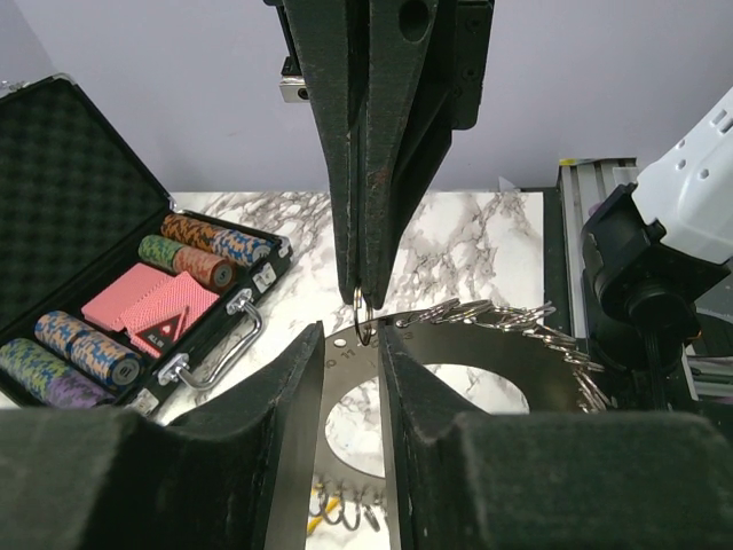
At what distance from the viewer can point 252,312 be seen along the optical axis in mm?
479

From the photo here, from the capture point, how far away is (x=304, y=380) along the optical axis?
0.098 metres

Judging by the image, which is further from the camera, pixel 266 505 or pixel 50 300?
pixel 50 300

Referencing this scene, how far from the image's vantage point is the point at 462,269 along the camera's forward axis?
1.649 ft

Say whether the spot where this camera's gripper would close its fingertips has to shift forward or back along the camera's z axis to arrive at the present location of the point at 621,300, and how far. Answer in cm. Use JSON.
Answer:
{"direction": "forward", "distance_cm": 15.6}

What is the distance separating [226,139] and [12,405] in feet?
1.475

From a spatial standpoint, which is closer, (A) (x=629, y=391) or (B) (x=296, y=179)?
(A) (x=629, y=391)

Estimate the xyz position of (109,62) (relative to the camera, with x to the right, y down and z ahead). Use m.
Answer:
(-0.381, -0.319, 0.649)

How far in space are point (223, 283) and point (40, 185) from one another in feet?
0.833

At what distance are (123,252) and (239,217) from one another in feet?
0.532

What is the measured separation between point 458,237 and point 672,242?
0.928ft

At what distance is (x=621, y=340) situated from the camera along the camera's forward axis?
0.355 meters

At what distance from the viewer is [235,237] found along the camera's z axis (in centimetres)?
54.1

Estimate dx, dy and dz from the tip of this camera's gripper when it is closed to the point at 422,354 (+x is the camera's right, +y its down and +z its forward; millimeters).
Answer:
(25, 8, 15)

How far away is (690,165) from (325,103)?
240mm

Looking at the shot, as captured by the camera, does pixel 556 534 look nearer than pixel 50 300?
Yes

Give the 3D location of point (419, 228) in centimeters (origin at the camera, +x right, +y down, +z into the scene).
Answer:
(6.3, -6.5, 56.8)

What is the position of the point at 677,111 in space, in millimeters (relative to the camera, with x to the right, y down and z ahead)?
(367, -201, 528)

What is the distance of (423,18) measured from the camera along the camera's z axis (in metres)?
0.114

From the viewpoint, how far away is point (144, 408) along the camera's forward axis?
41.0 centimetres

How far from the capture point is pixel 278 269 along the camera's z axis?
20.84 inches

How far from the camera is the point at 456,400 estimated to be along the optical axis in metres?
0.086

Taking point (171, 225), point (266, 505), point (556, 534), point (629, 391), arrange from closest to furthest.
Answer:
point (556, 534) → point (266, 505) → point (629, 391) → point (171, 225)

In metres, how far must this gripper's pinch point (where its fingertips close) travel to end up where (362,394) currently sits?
0.276

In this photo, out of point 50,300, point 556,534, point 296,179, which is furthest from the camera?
point 296,179

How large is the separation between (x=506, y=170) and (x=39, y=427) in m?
0.658

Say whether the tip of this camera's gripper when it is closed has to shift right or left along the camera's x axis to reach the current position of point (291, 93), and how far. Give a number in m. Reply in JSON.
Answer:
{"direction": "left", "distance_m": 0.025}
